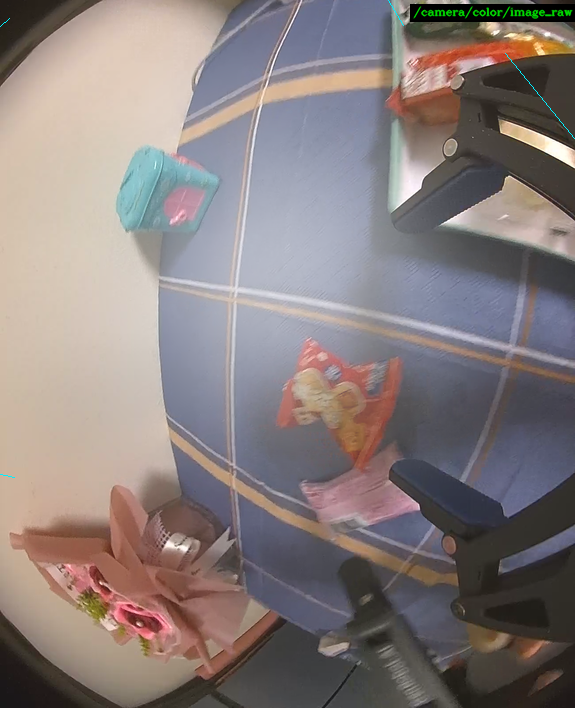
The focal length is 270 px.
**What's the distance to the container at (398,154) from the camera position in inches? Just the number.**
5.0

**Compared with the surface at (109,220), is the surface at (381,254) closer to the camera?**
yep

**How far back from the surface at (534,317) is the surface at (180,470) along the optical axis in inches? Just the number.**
10.3

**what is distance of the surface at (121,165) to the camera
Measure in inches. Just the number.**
8.5

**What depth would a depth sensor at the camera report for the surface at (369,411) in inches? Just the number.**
6.5

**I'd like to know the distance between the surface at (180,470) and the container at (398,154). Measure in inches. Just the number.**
19.4

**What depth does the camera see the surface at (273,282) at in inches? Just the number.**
8.5

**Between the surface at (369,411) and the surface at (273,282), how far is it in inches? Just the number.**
5.0

